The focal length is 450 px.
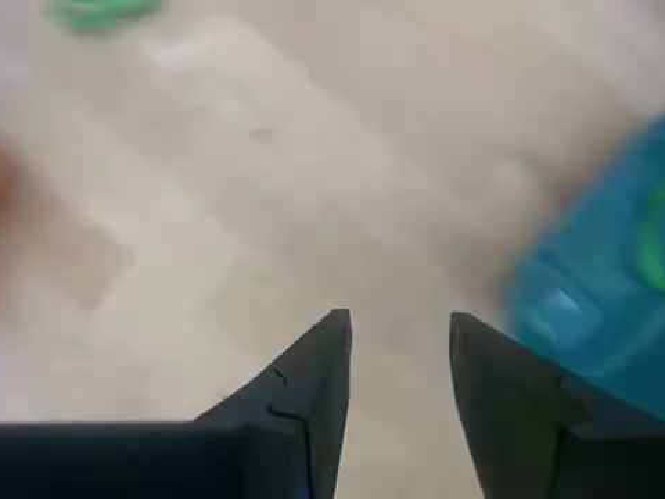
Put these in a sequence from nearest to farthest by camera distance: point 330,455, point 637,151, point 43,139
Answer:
point 330,455 → point 637,151 → point 43,139

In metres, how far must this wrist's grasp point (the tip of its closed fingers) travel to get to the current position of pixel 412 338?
0.150

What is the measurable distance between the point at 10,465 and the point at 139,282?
244 millimetres

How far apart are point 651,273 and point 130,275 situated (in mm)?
288

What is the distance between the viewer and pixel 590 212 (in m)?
0.231

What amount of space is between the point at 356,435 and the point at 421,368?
2.20 inches

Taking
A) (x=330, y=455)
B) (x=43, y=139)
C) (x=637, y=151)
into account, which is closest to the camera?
(x=330, y=455)

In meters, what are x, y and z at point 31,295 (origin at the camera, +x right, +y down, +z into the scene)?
(-0.175, 0.027, 0.274)

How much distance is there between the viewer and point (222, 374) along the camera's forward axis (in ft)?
0.875

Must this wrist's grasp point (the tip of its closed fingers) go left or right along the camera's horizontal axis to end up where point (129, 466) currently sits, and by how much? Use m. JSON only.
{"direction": "left", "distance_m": 0.034}

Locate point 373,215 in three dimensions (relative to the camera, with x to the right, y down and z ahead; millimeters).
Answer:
(23, -19, 247)

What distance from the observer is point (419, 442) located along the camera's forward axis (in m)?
0.258

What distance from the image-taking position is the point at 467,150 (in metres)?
0.237

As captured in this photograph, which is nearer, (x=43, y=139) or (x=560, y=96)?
(x=560, y=96)

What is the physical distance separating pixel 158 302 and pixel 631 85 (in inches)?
11.16

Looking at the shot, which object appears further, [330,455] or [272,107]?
[272,107]

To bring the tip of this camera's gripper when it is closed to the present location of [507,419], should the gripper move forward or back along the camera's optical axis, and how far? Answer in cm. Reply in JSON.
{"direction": "back", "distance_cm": 3.5}

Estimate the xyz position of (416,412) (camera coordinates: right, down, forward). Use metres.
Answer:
(0.048, 0.094, 0.256)

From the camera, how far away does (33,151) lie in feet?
0.866

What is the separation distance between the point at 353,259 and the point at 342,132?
0.069m

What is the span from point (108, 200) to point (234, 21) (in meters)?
0.121

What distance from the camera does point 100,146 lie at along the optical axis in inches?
10.21

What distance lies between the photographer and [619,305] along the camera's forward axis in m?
0.233

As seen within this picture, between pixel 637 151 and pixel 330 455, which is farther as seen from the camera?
pixel 637 151

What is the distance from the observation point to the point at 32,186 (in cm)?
26.6

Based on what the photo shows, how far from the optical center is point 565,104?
229 millimetres

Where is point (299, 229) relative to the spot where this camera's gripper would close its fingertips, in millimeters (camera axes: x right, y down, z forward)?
(-36, -30, 144)
